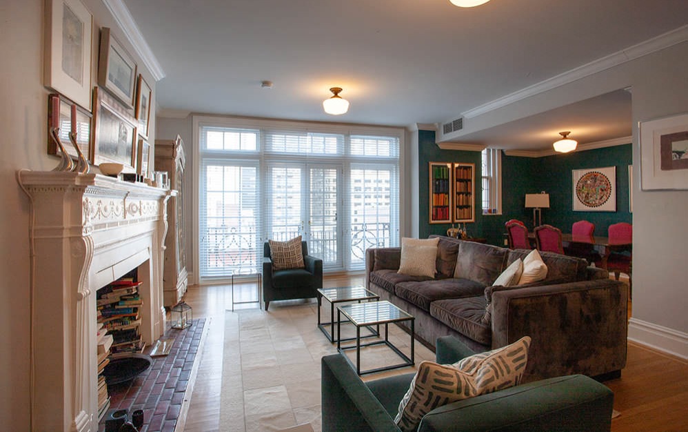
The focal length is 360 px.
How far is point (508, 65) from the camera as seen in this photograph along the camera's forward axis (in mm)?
3715

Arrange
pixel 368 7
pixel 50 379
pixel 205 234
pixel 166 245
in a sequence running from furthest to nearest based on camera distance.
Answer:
pixel 205 234 > pixel 166 245 > pixel 368 7 > pixel 50 379

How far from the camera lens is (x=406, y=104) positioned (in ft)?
16.9

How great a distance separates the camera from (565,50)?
10.9 ft

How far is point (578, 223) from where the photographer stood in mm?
6293

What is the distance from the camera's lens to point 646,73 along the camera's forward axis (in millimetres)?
3191

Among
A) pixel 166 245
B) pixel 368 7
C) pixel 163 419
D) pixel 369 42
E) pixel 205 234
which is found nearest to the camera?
pixel 163 419

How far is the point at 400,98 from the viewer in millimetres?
4871

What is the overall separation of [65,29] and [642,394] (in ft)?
13.6

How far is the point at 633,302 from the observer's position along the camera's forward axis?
3.35m

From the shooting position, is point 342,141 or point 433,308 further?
point 342,141

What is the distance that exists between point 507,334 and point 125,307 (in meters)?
2.95

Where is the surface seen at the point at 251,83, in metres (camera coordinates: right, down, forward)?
(-1.10, -1.58, 4.26)

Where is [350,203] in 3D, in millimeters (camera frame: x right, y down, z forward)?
(118, -229, 6422)

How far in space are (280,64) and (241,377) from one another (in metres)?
2.97

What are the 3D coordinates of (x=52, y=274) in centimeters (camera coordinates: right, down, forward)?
(-138, 28, 169)

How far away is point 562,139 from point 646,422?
5.16m

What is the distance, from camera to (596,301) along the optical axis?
2.47m

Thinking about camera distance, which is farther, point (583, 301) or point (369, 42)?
point (369, 42)

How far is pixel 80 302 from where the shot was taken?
1.80 metres

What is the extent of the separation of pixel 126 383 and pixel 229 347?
879mm

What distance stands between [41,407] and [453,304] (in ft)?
8.69

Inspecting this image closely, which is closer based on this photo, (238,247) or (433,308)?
(433,308)
